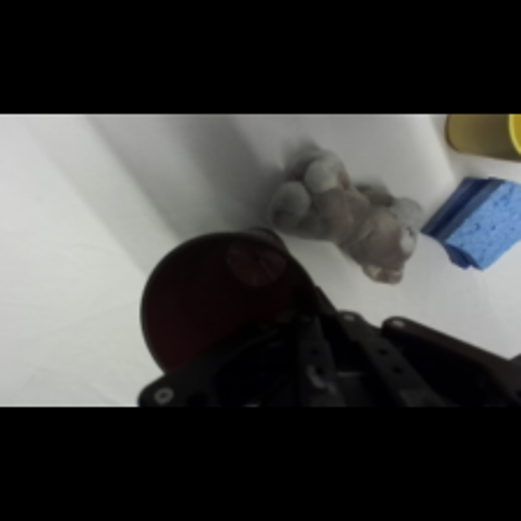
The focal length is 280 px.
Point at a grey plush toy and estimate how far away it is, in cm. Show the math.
Pixel: (319, 201)
Endpoints: (286, 181), (414, 248)
Size in pixels = √((414 - 286)² + (248 - 181)²) = 144 px
True size ≈ 11.8 cm
Distance from the camera = focal length × true size / size in pixels = 280 × 11.8 / 144 = 22.9 cm
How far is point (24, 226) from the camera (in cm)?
27.8
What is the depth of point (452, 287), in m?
0.31
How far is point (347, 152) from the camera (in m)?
0.27
